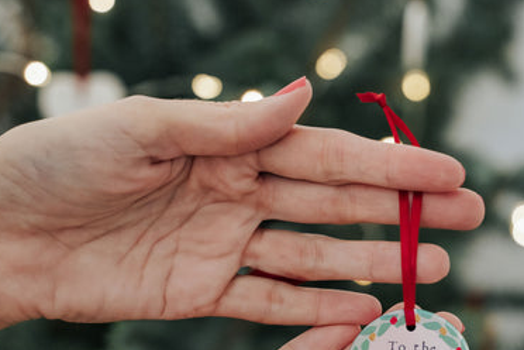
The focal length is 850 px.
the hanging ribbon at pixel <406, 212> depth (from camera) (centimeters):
31.8
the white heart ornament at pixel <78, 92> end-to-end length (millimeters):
39
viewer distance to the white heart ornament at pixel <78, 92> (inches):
14.8
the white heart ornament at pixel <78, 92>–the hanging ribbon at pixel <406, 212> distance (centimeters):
16.4
